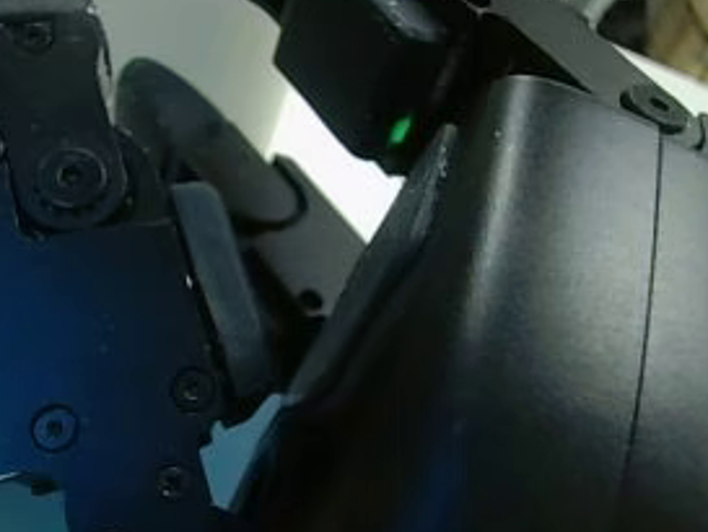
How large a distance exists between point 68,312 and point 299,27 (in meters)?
0.052

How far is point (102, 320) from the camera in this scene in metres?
0.073

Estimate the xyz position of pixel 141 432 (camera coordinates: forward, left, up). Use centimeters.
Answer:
(7.3, 2.0, -1.6)

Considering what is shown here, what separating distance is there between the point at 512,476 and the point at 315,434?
0.062ft

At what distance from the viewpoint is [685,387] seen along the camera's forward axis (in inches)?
2.54

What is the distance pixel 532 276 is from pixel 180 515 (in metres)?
0.039

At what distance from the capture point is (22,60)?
76mm

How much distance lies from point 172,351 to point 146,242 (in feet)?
0.036

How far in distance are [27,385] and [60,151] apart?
2.3cm

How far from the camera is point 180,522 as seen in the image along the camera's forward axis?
72 millimetres

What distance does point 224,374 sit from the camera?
0.079 metres

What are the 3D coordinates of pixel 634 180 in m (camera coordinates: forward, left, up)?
(0.077, -0.026, 0.008)

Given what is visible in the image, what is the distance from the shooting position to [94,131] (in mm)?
77

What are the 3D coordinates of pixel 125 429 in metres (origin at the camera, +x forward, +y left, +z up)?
(0.072, 0.022, -0.016)

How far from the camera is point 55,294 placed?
0.238ft

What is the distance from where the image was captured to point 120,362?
0.073m

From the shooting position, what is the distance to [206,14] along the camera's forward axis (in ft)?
0.598

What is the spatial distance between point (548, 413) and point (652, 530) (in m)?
0.010
